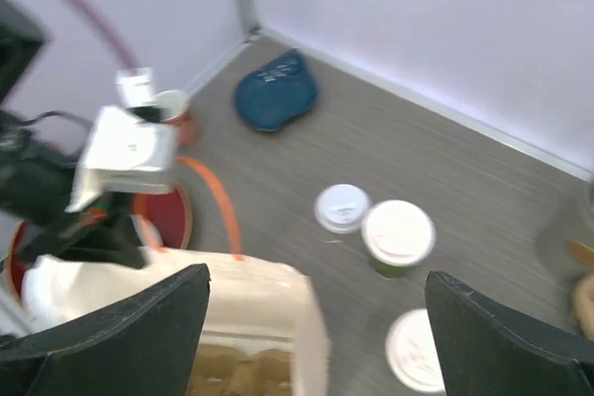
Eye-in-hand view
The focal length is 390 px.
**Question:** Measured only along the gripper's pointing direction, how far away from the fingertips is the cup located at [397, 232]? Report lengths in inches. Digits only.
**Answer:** 9.5

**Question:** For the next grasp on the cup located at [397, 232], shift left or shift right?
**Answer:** right

